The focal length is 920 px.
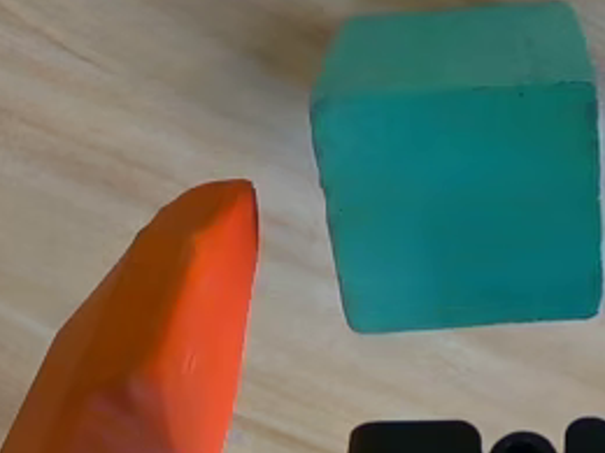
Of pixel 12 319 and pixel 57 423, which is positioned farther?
pixel 12 319

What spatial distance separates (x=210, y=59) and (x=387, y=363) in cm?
7.5

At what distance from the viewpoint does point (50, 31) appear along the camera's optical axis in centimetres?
17.4

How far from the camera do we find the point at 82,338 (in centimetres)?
10.9

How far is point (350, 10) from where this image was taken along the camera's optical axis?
0.162 metres

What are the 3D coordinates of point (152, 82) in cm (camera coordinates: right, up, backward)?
(-2.7, 2.7, -17.6)

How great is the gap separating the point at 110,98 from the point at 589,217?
9.4cm

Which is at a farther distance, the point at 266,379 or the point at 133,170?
the point at 266,379

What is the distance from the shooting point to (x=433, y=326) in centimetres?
14.3

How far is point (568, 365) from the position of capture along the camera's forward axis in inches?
7.59

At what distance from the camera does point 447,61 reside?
0.134 metres

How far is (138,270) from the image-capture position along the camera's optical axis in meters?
0.117

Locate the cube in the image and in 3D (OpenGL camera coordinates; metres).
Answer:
[459,168], at (0.022, 0.008, -0.129)

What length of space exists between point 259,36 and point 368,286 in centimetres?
5.4

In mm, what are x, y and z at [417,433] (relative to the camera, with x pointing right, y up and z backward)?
(10, -18, -80)

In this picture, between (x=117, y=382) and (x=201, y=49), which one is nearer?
(x=117, y=382)

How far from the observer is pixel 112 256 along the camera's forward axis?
0.196m

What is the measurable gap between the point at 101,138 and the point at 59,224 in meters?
0.022
